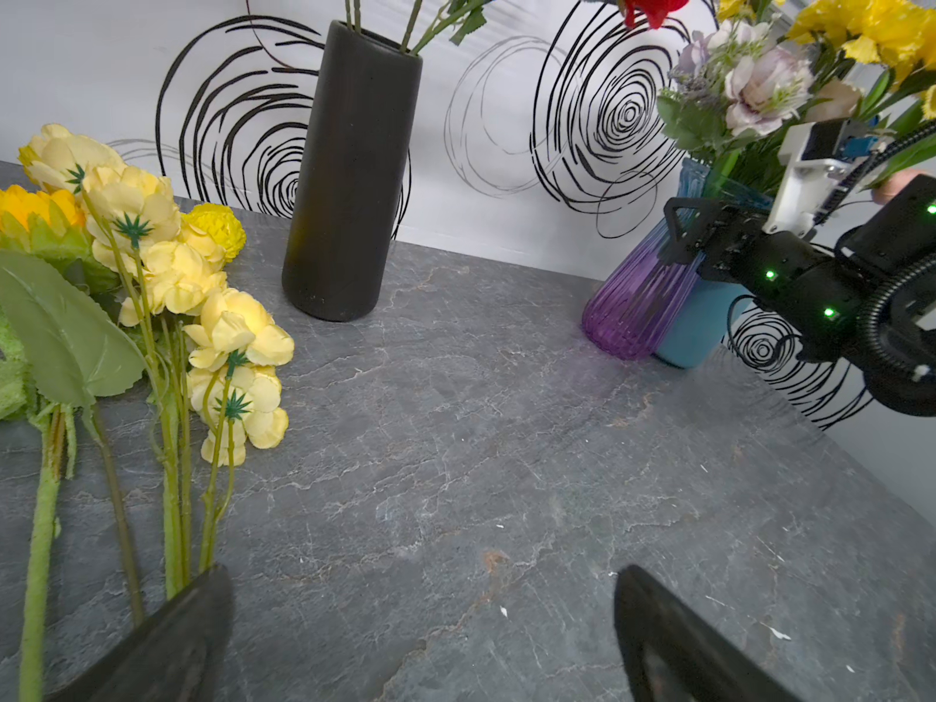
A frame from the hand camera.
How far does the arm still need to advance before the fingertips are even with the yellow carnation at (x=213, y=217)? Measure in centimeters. 31.7cm or so.
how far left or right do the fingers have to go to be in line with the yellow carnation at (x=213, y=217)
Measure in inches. 7.8in to the left to line up with the yellow carnation at (x=213, y=217).
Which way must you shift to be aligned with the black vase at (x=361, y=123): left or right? From what I can see, left.
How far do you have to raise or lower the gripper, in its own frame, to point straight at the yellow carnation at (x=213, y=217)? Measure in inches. The TCP, moving up or down in the gripper frame to center on the yellow carnation at (x=213, y=217), needs to go 1.2in up.
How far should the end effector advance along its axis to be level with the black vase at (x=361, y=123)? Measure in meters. Roughly 0.269m ahead of the tips.
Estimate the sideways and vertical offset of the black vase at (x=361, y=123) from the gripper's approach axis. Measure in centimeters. In the gripper's own frame, pointing the fingers straight at the black vase at (x=361, y=123) calls for a shift of 4.7cm to the left and 10.0cm up.
